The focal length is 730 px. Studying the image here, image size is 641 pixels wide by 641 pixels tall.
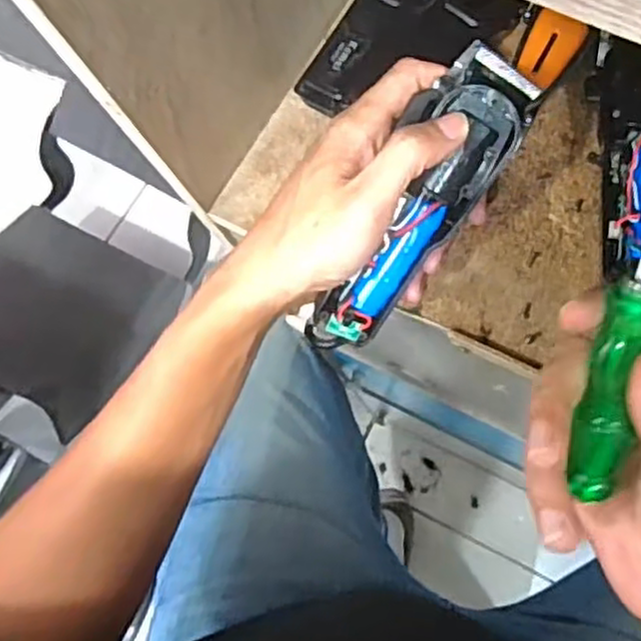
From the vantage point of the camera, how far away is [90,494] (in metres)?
0.398

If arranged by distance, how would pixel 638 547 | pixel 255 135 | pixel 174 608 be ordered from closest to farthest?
pixel 638 547
pixel 255 135
pixel 174 608

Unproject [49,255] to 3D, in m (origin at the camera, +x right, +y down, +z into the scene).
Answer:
(-0.414, -0.114, 1.249)

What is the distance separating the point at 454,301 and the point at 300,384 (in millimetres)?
345

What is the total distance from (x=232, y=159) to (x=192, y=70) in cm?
8.3

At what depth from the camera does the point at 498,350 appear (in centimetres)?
39.0

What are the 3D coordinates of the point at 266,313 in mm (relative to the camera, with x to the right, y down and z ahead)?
(-24, -6, 374)

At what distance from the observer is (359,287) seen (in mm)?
384

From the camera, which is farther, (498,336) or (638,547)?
(498,336)

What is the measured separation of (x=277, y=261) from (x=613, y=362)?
0.548ft

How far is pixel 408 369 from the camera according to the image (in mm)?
634

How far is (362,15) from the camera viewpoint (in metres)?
0.411

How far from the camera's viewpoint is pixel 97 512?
398mm

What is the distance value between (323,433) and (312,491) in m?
0.057

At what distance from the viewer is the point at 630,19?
11.0 cm

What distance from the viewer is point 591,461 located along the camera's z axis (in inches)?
11.39

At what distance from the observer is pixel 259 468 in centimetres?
67.6

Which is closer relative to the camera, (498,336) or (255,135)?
(498,336)

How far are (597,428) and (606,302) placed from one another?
50mm

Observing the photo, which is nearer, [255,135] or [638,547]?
[638,547]

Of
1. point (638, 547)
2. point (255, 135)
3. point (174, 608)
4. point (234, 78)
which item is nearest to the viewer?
point (638, 547)

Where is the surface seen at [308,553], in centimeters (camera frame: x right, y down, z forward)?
(-0.3, 19.1, 66.3)
